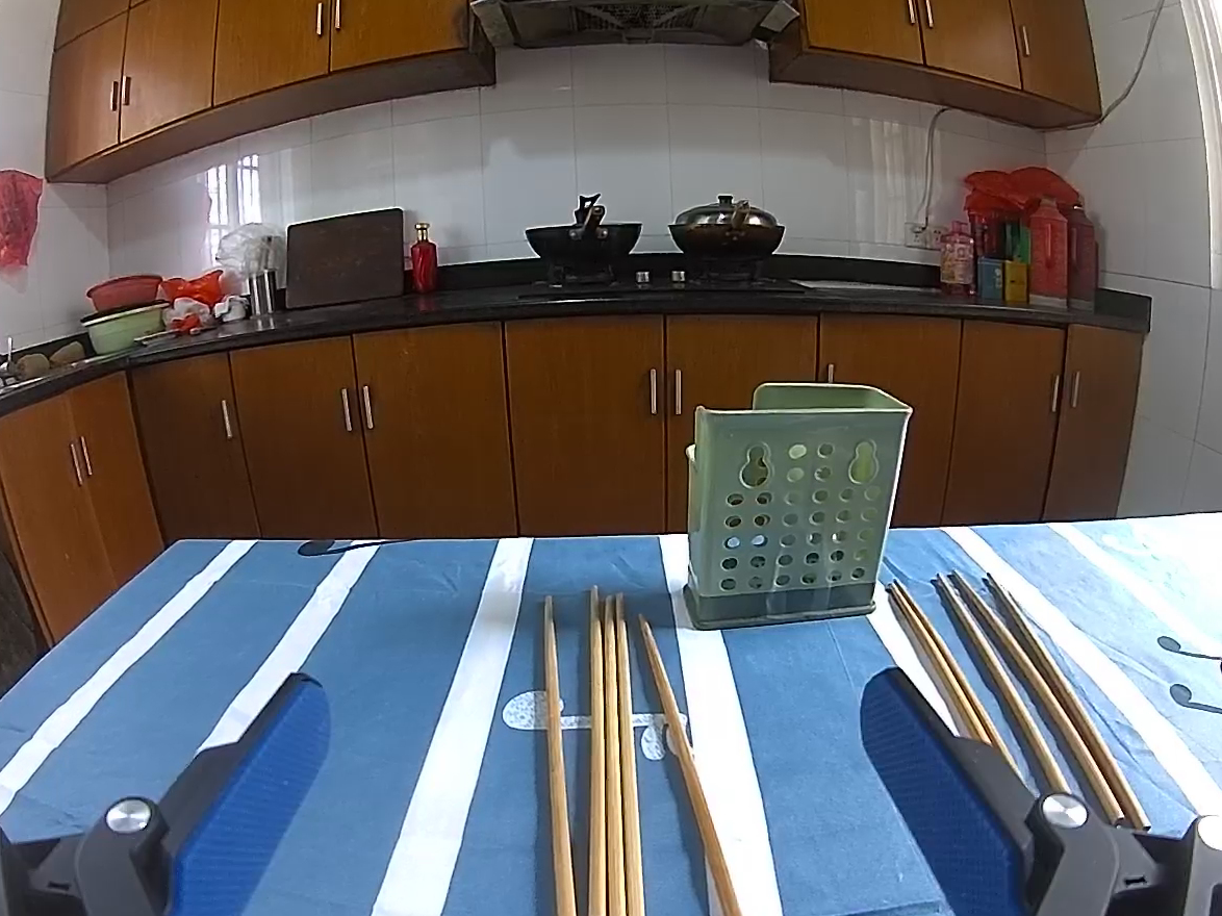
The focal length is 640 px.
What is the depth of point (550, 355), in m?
1.45
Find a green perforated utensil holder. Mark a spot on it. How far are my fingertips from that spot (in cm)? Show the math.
Where the fingertips would meet: at (599, 669), depth ≈ 13.1 cm
Green perforated utensil holder: at (795, 506), depth ≈ 36.6 cm
Forward = object depth - fingertip depth = 36.6 - 13.1 = 23.5 cm
Right of the fingertips ≈ 11.5 cm
Down from the fingertips ≈ -3.3 cm
Straight-line distance = √(forward² + right² + down²) = √(23.5² + 11.5² + (-3.3)²) = 26.4 cm
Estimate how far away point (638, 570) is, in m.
0.47
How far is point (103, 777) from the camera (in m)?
0.24
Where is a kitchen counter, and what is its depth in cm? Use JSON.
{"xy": [655, 298], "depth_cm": 140.0}
